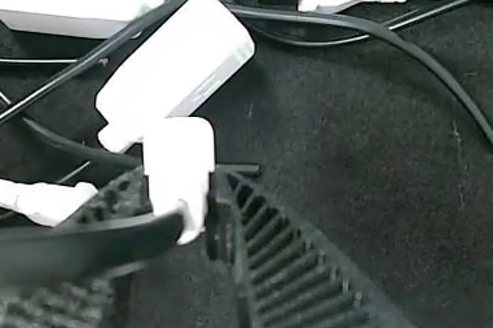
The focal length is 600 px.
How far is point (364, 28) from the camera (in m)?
0.197
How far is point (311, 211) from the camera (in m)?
0.193
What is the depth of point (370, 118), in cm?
20.1
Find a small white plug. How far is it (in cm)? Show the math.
Pixel: (180, 160)
Endpoints: (147, 182), (208, 179)
Size in the image = sqrt((208 - 147)**2 + (182 - 179)**2) = 61 px
Actual size ~ 1.3 cm
Depth = focal length * actual size / size in the image = 600 * 1.3 / 61 = 12.8 cm
